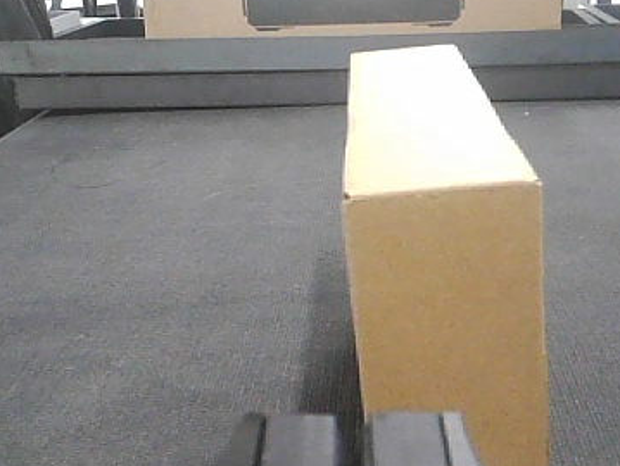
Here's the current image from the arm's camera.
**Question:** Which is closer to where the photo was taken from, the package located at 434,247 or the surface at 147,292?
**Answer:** I'd say the package located at 434,247.

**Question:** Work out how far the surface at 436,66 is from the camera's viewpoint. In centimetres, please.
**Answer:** I'd say 38.5cm.

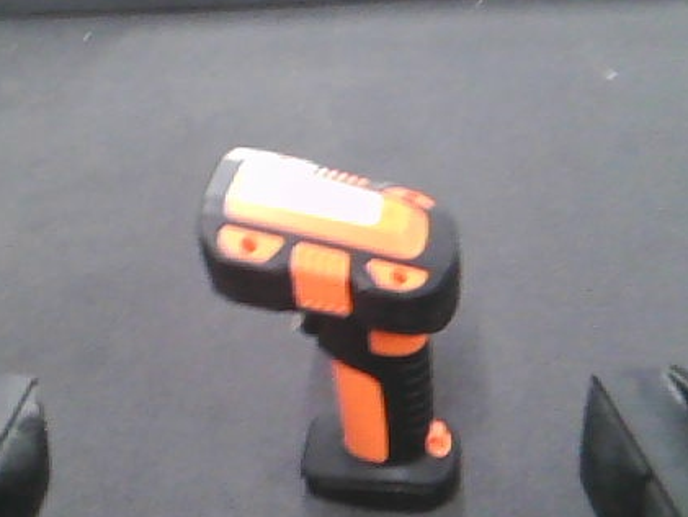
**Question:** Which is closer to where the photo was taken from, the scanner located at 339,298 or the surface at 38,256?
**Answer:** I'd say the scanner located at 339,298.

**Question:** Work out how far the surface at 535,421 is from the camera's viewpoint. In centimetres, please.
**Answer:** I'd say 44.2cm.

